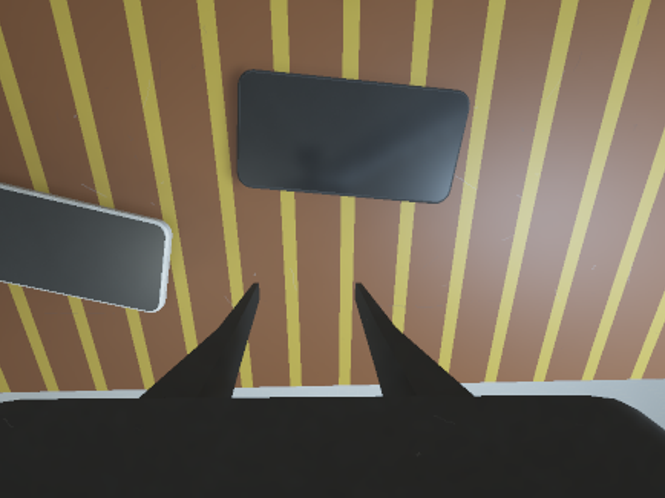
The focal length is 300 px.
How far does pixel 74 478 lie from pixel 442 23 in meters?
0.242

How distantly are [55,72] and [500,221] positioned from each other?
0.311m

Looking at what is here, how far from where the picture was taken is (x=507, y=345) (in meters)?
0.258

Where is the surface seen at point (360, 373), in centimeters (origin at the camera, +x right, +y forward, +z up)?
(2.3, 25.5, -10.9)

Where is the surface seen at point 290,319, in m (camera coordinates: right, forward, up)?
(-0.035, 0.235, -0.058)

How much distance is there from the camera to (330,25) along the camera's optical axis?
7.18 inches

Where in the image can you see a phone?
(348,137)

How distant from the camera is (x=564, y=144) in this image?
0.214 meters

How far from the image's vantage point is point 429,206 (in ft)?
0.717

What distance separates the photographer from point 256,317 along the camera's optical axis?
0.764ft

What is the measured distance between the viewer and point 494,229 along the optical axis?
0.746 ft

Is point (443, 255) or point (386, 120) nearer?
point (386, 120)

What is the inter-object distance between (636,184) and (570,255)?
0.200 feet

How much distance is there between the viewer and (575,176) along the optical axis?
0.726 ft

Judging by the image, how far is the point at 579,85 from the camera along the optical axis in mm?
204

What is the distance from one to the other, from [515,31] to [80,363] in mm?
400
